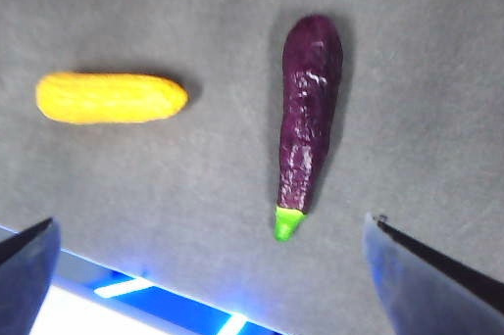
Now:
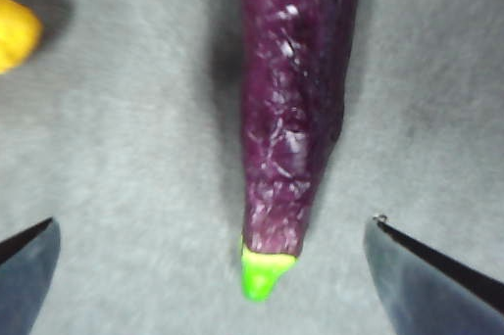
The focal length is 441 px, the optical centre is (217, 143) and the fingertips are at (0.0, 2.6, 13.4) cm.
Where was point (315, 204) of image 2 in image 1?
[316, 192]
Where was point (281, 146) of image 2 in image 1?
[297, 152]
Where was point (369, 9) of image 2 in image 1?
[345, 98]
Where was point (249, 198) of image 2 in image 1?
[281, 179]
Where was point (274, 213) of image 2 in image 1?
[293, 187]
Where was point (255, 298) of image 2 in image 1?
[281, 239]
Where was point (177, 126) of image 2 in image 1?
[248, 150]
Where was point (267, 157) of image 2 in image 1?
[291, 157]
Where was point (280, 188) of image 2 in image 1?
[296, 173]
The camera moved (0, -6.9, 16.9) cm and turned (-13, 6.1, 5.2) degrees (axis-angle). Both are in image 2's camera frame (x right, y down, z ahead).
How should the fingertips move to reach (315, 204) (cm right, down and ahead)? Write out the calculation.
In image 1: (316, 192)
Lens distortion: small
Without the rotation = (316, 192) rotated by (13, -6.1, -5.2) degrees = (267, 85)
Disparity in y = 85 − 204 = -119 px
Pixels from centre = 85 − 143 = -58 px
Depth = (focal length × move down − pixels from centre × move ahead) / disparity = (441 × (-6.9) − (-58) × 16.9) / (-119) = (-3042.9 − (-980.2)) / (-119) = -2062.7 / (-119) = 17.3 cm
Right of the camera = (x − centre x) × depth / focal length = (315 − 217) × 17.3 / 441 = 3.8 cm
Down from the camera = (y − centre y) × depth / focal length = (204 − 143) × 17.3 / 441 = 2.4 cm
Offset = (right, down, depth) − fingertips = (3.8, 2.4, 17.3) − (0.0, 2.6, 13.4) = (3.8, -0.2, 3.9) cm
Between the fingers? no
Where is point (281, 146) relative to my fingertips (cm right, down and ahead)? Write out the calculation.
In image 1: (297, 152)
Lens distortion: small
Without the rotation = (297, 152) rotated by (13, -6.1, -5.2) degrees = (246, 46)
Disparity in y = 46 − 146 = -100 px
Pixels from centre = 46 − 143 = -97 px
Depth = (focal length × move down − pixels from centre × move ahead) / disparity = (441 × (-6.9) − (-97) × 16.9) / (-100) = (-3042.9 − (-1639.3)) / (-100) = -1403.6 / (-100) = 14.0 cm
Right of the camera = (x − centre x) × depth / focal length = (281 − 217) × 14.0 / 441 = 2.0 cm
Down from the camera = (y − centre y) × depth / focal length = (146 − 143) × 14.0 / 441 = 0.1 cm
Offset = (right, down, depth) − fingertips = (2.0, 0.1, 14.0) − (0.0, 2.6, 13.4) = (2.0, -2.5, 0.6) cm
Between the fingers? no
